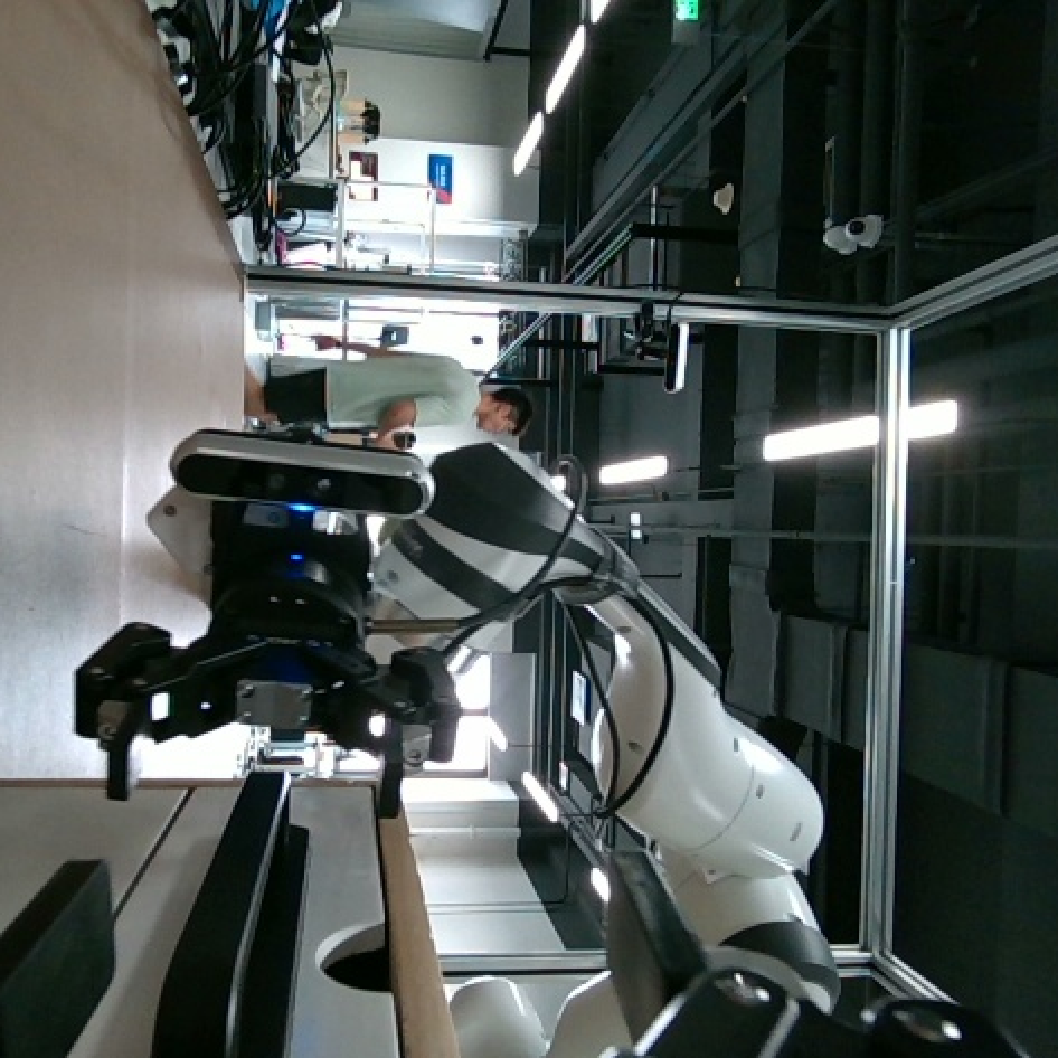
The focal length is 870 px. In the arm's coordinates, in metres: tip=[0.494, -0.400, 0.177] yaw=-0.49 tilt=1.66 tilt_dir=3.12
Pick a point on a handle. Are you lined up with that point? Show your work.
Handle: pixel (231, 942)
Spot straight below the gripper: left of the image
Gap right in the image ~ -0.022 m (measured parallel to the ground, though from here the point appears right of the landing spot)
Gap up in the image ~ 0.013 m
Image right, in the arm's axes = (cos(yaw), sin(yaw)) = (cos(-0.49), sin(-0.49)) = (0.882, -0.471)
Image up, in the arm's axes = (-sin(yaw), cos(yaw)) = (0.471, 0.882)
Move = gap right * image right + gap up * image up = -0.022 * (0.882, -0.471) + 0.013 * (0.471, 0.882) = (-0.013, 0.022) m
Target = tip + move = (0.494, -0.400) + (-0.013, 0.022) = (0.481, -0.378) m
Length of the move = sqrt((-0.013)**2 + 0.022**2) = 0.026 m
Lined up (within 0.02 m)? 0.026 >= 0.02, so no
